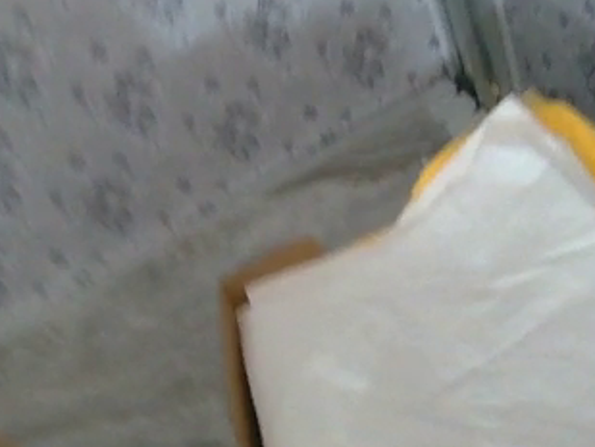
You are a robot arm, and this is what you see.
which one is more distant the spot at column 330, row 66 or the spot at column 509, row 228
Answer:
The spot at column 330, row 66.
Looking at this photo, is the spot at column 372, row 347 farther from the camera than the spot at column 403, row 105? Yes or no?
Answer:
No.
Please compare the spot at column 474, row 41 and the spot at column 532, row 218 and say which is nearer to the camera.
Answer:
The spot at column 532, row 218.
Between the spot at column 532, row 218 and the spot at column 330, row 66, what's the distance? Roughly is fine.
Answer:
Approx. 10 inches.
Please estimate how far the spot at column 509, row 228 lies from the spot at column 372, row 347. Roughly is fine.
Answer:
Approx. 4 inches.
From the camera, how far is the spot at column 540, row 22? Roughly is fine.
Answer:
Approx. 21 inches.
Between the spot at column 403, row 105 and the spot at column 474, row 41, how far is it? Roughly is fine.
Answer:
Approx. 3 inches.
